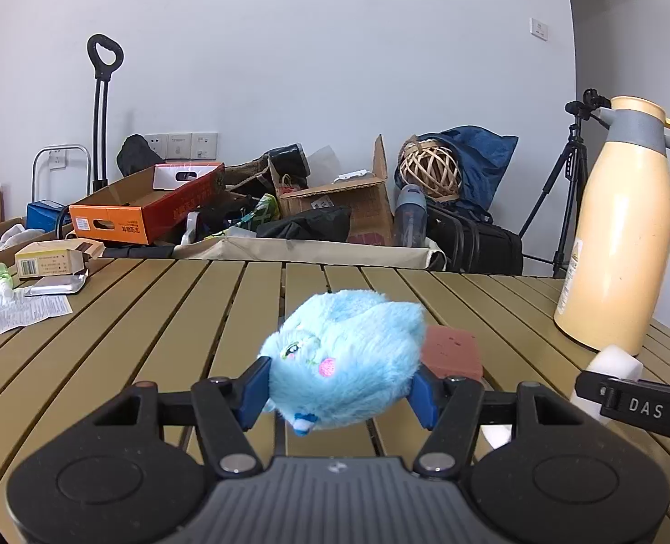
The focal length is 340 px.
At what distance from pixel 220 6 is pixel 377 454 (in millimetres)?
1249

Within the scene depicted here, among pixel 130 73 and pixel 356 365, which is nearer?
pixel 356 365

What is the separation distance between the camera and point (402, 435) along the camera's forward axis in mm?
202

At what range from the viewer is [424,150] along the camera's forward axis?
37.34 inches

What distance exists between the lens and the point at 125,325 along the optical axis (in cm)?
30.0

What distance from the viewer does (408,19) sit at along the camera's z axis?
3.003 ft

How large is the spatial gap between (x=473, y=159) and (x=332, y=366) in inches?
37.22

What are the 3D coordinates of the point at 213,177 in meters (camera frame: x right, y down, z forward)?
(-0.286, -0.224, 0.744)

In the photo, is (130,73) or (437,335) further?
(130,73)

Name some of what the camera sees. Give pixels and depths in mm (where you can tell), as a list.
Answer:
- foam (615, 361): 179 mm
- tripod (575, 158): 859 mm
- printed leaflet (23, 313)
- sponge (455, 347): 255 mm
- fluffy light-blue plush toy (346, 336): 138 mm

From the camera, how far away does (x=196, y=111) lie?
941mm

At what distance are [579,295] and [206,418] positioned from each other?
16.42 inches

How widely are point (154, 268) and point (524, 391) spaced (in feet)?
1.674

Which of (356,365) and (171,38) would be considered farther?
(171,38)

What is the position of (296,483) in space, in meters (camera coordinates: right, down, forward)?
(-0.007, 0.038, 0.052)

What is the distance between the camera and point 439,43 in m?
0.954

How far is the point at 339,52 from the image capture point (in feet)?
3.066

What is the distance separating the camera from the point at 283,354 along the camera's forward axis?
0.140 meters
